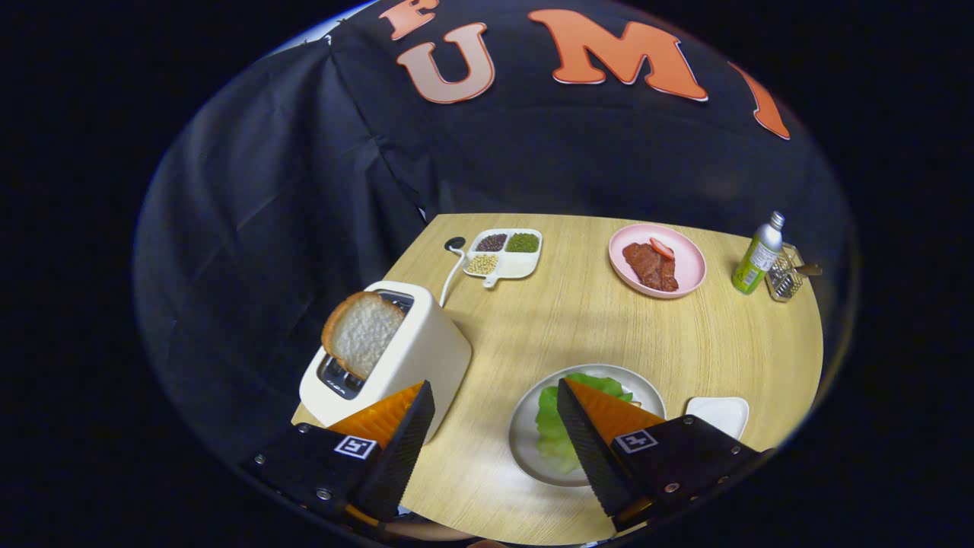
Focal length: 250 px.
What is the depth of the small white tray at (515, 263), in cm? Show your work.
Actual span ≈ 16.1 cm
Edges: (466, 258), (538, 258)
Span in the image = 538 - 466 = 72 px
Distance from the camera = focal length × actual span / span in the image = 250 × 16.1 / 72 = 55.9 cm
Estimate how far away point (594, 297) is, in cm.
41.8
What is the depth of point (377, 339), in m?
0.230
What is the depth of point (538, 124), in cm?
52.2
